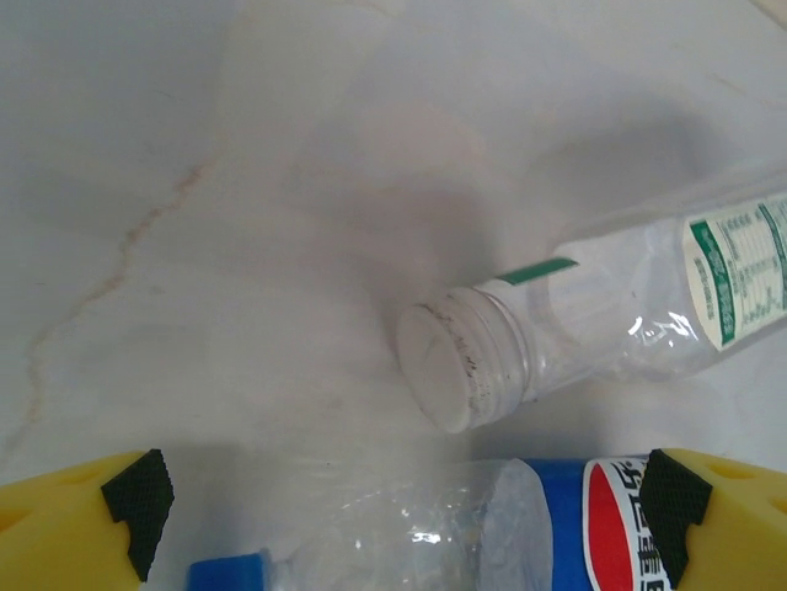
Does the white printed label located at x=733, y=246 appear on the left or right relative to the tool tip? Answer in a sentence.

With the gripper as reference, the white printed label located at x=733, y=246 sits to the right.

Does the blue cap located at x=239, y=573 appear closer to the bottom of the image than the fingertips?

Yes.

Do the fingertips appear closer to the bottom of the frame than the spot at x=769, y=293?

Yes.

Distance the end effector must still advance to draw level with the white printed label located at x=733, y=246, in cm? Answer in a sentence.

Ignoring sideways offset, the white printed label located at x=733, y=246 is ahead of the fingertips along the gripper's axis by 7.5 centimetres.

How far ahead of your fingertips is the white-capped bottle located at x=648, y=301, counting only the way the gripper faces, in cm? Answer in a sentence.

Counting only the direction the gripper points, the white-capped bottle located at x=648, y=301 is ahead of the jaw tips by 6.2 centimetres.

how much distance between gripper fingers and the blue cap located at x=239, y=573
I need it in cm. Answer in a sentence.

From the end effector fingertips to the blue cap located at x=239, y=573 it is 5.2 centimetres.

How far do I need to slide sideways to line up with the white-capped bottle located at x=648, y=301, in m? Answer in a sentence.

The off-center distance of the white-capped bottle located at x=648, y=301 from the gripper centerline is 0.075 metres right.

